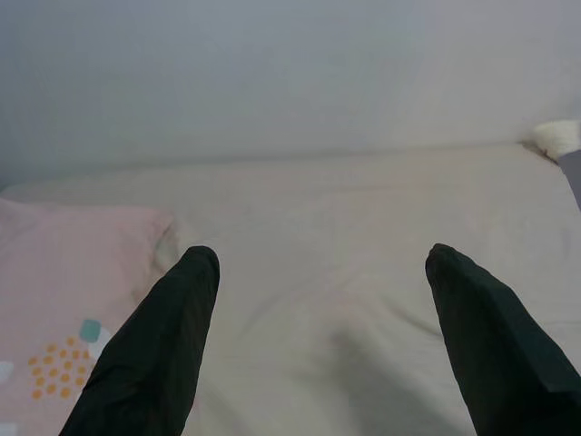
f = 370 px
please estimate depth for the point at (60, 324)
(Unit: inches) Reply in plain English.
The image puts the point at (60, 324) at a depth of 14.6 inches.

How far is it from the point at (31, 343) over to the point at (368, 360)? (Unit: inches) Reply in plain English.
A straight line from the point at (31, 343) to the point at (368, 360) would be 13.8 inches long.

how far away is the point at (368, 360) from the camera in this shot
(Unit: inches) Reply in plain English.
The distance from the camera to the point at (368, 360) is 17.6 inches.

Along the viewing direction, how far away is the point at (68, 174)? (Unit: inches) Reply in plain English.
From the viewpoint of this photo, the point at (68, 174) is 31.6 inches away.

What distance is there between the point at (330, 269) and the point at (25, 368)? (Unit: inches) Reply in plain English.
In the real scene, the point at (330, 269) and the point at (25, 368) are separated by 14.9 inches, point to point.

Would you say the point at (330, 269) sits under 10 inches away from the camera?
no

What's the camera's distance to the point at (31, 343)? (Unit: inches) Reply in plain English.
The z-distance from the camera to the point at (31, 343) is 13.6 inches.

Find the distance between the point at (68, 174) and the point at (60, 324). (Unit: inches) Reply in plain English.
The distance from the point at (68, 174) to the point at (60, 324) is 21.2 inches.

